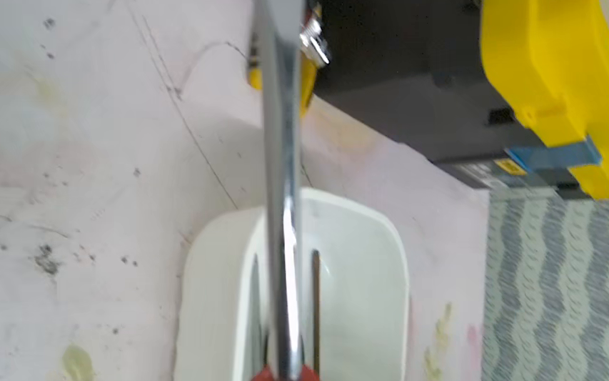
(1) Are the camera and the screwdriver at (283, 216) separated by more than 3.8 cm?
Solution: yes
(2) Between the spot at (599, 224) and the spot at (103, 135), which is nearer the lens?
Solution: the spot at (103, 135)
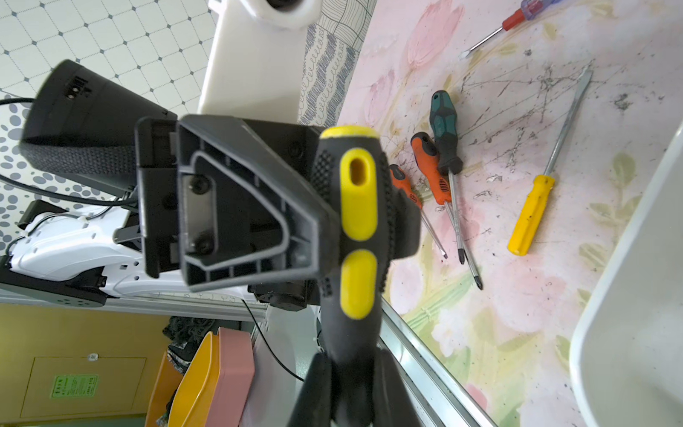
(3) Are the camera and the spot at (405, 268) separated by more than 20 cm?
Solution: yes
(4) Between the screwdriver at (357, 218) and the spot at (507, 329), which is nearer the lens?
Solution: the screwdriver at (357, 218)
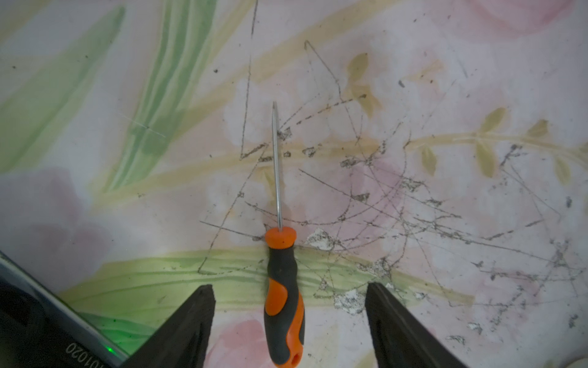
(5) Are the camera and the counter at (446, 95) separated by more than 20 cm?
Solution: no
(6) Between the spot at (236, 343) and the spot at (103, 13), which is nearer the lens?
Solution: the spot at (103, 13)
